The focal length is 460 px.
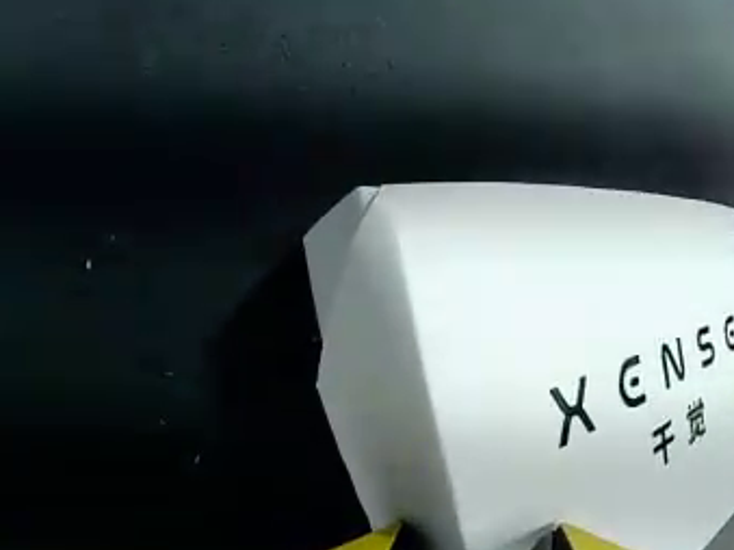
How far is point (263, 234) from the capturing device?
0.122m

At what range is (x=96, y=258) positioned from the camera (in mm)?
104

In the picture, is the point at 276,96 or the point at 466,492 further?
the point at 276,96

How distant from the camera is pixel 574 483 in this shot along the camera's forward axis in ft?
0.304

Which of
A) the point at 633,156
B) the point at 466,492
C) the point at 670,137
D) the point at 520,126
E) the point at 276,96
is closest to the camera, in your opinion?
the point at 466,492

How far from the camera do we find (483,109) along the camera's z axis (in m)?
0.161

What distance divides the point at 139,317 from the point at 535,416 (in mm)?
98

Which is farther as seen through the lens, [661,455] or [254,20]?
[254,20]

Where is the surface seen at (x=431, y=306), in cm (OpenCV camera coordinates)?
(1.2, 0.6, 8.7)

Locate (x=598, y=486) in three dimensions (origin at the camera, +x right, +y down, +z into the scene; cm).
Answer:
(5.7, 5.3, 9.5)

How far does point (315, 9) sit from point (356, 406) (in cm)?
13.0

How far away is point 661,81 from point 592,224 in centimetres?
21.0

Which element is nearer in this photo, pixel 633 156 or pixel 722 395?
pixel 722 395

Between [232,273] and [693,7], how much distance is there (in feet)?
1.552

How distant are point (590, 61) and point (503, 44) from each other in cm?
6.1

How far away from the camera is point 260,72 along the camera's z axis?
0.425 ft

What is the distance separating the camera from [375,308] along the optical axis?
93 mm

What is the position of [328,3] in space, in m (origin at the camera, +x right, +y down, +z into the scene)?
(-0.020, -0.097, 0.143)

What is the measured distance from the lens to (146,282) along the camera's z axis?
10.8 cm

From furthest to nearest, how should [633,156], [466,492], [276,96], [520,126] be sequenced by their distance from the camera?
[633,156]
[520,126]
[276,96]
[466,492]

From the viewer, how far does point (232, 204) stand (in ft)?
0.395

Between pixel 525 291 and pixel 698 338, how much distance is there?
0.285 feet

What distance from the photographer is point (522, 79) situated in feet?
0.571
